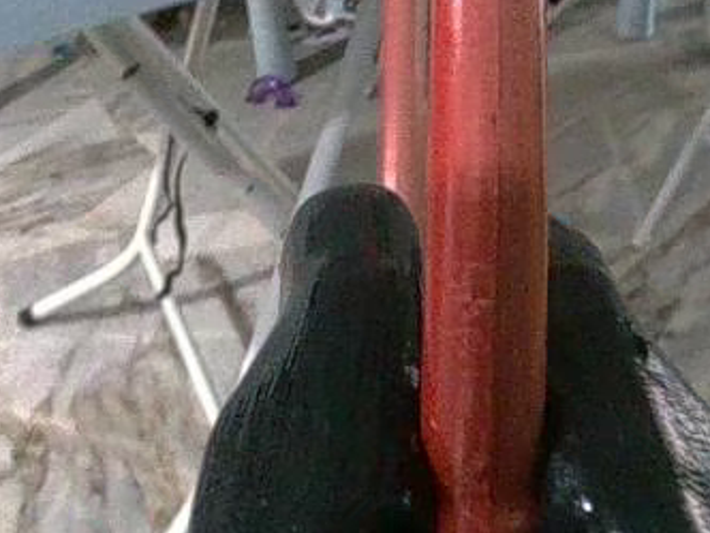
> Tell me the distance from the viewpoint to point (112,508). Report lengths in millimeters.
Somewhere near 1013 millimeters.
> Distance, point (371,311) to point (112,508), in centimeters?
Close to 101.8 centimeters.
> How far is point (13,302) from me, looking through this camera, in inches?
That's 50.6 inches.
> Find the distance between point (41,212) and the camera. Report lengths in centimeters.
144.8 centimeters.
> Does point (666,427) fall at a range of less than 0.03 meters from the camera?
no
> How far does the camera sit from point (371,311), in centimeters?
The camera is 6.9 centimeters from point (371,311).
